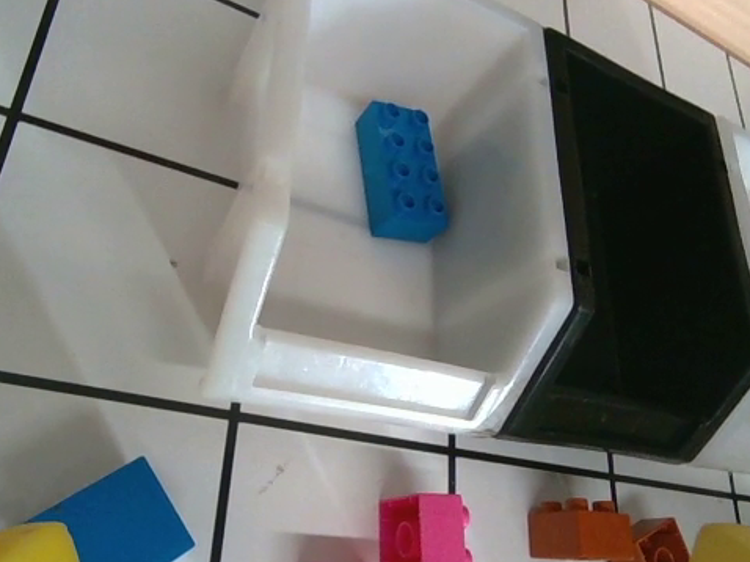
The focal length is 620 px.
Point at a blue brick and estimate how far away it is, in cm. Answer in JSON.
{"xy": [400, 167], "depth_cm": 28.8}
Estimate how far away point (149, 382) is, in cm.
22.5
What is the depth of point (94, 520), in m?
0.17
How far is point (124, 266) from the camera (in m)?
0.23
